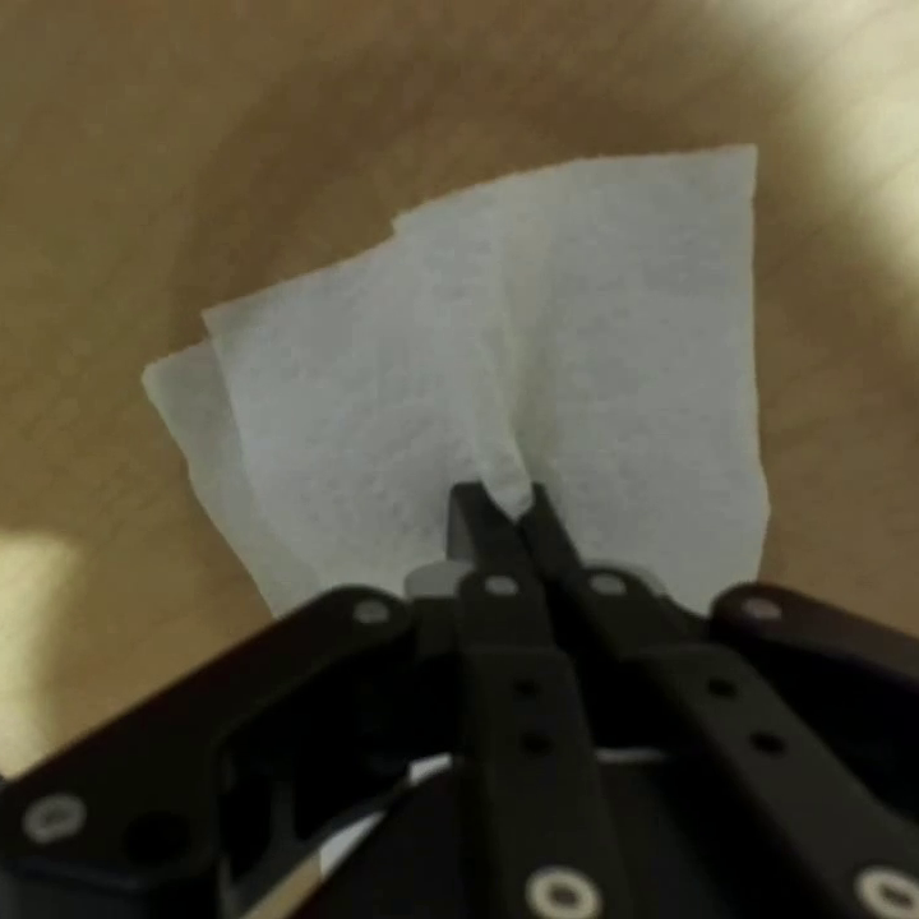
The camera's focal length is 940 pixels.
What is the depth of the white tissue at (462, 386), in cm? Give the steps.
Actual size ≈ 11.5 cm
Edges: (151, 398), (755, 376)
Size in the image = sqrt((755 - 151)^2 + (398 - 376)^2) = 604 px
Distance = focal length * actual size / size in the image = 940 * 11.5 / 604 = 17.9 cm
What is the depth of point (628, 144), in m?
0.164
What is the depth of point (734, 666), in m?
0.101
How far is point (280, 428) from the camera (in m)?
0.183
